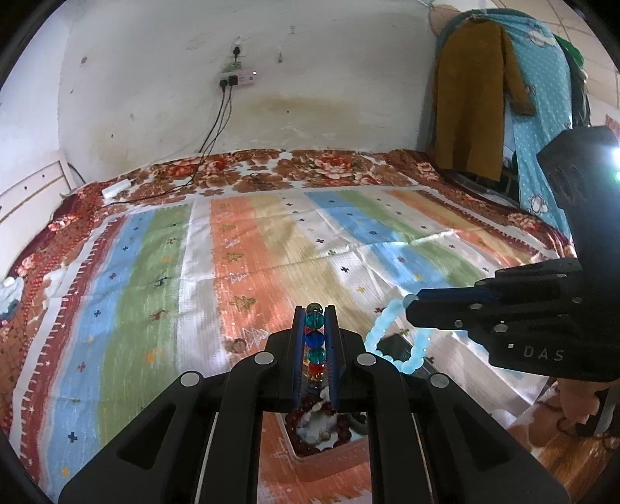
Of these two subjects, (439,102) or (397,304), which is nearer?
(397,304)

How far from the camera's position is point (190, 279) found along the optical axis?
0.385 meters

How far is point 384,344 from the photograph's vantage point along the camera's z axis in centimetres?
22.8

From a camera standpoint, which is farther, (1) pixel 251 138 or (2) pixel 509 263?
(1) pixel 251 138

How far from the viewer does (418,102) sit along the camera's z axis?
1151 millimetres

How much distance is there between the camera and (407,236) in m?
0.575

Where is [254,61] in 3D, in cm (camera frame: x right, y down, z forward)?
(-27.0, -87.9, 78.5)

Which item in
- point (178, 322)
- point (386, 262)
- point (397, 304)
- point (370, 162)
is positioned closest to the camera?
point (397, 304)

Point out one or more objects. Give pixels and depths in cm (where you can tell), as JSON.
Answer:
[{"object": "dark red bead bracelet", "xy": [296, 437]}, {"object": "multicolour bead bracelet", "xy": [315, 340]}, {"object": "striped bedspread", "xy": [271, 252], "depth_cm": 47.9}, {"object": "small ring", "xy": [238, 344]}]

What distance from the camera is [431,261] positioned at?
0.486 m

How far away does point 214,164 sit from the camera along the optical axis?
0.940 metres

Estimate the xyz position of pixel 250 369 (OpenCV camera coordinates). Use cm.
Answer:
(-2.1, 3.7, 7.1)

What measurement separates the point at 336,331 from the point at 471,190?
128.8 cm

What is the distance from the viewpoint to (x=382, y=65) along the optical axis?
3.149 ft

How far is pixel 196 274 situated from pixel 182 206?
0.372 m

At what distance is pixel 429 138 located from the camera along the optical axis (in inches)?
51.19

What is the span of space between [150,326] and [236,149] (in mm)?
953

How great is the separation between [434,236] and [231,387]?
2.129 feet
